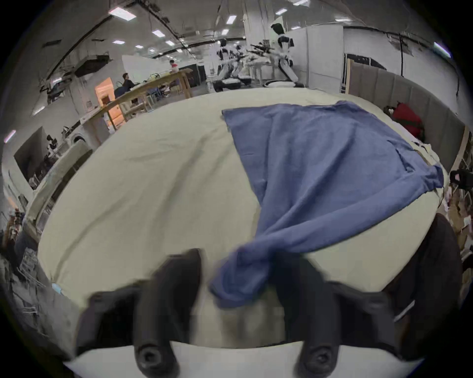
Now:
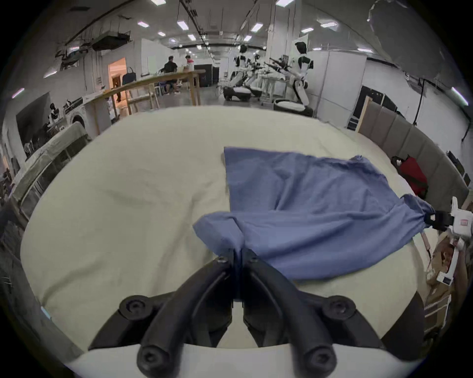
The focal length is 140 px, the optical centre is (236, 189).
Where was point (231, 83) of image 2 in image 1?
[219, 77]
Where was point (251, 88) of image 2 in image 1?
[240, 78]
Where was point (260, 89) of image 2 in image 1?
[249, 77]
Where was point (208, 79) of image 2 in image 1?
[195, 79]
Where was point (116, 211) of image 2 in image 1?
[135, 167]
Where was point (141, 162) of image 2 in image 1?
[152, 136]
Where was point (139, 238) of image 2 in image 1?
[157, 172]
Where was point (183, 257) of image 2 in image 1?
[198, 171]
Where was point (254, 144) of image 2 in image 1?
[247, 106]
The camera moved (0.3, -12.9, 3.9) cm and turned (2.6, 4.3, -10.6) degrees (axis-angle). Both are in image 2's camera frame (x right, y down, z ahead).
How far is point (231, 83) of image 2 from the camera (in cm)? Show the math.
In image 1: (219, 77)
Lens distortion: too large to triangulate
Depth by eye ≈ 282.9 cm
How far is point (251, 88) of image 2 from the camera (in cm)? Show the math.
In image 1: (240, 78)
Lens distortion: too large to triangulate
Depth by eye ≈ 365.4 cm
